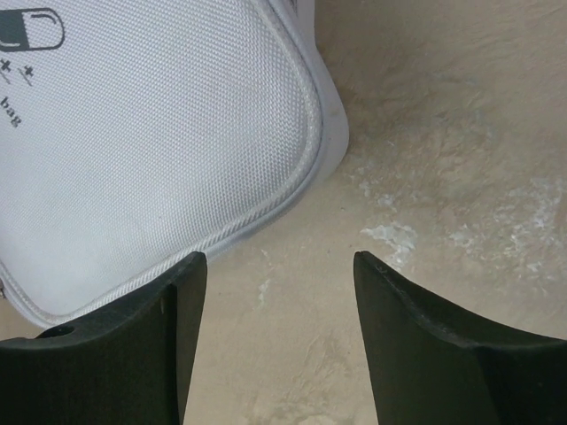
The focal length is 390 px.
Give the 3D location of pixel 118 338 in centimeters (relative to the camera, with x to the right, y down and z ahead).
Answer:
(-3.1, 2.4, 7.1)

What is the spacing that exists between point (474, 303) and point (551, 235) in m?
0.06

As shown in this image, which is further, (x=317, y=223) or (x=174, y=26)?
(x=317, y=223)

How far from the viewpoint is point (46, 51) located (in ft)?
0.56

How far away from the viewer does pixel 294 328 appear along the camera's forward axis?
27.8 centimetres

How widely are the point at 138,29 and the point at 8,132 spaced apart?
0.09 m

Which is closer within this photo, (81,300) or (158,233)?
(158,233)

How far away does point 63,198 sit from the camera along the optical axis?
19.4 cm

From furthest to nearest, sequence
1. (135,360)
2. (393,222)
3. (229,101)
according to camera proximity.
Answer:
(393,222)
(229,101)
(135,360)

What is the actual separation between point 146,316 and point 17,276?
0.609ft

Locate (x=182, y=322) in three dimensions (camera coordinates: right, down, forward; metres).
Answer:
(-0.030, 0.033, 0.114)

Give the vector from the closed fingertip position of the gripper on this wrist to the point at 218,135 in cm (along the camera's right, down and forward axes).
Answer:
(-2.4, -4.8, 0.2)

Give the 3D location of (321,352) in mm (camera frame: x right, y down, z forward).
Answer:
(27, 102, 276)

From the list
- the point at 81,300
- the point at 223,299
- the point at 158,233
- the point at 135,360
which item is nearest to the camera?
the point at 135,360

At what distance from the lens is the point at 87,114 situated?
17.1 cm

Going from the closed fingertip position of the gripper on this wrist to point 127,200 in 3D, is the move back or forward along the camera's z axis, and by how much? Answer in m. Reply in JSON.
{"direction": "forward", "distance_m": 0.029}

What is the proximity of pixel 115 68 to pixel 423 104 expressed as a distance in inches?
6.15

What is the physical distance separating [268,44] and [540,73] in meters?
0.14

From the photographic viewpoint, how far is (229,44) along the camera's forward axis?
14.2 cm

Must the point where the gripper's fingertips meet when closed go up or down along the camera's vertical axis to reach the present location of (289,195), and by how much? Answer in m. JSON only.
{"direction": "up", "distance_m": 0.024}

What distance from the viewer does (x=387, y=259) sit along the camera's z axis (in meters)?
0.24

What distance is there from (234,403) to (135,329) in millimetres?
273

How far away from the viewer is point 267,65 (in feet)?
0.46

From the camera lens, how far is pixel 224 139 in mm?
151

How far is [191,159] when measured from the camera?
158 millimetres

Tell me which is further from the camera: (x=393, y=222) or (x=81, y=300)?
(x=393, y=222)

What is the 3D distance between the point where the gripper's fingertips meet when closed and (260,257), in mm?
123
